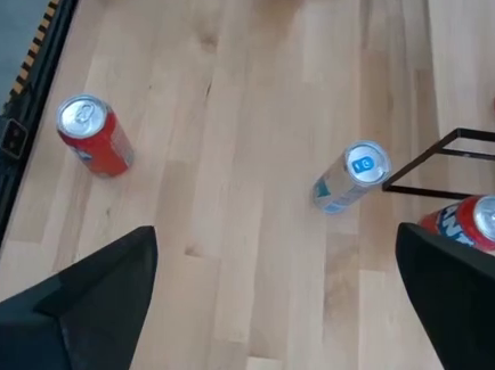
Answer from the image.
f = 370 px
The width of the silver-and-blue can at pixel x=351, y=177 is 0.050 metres.
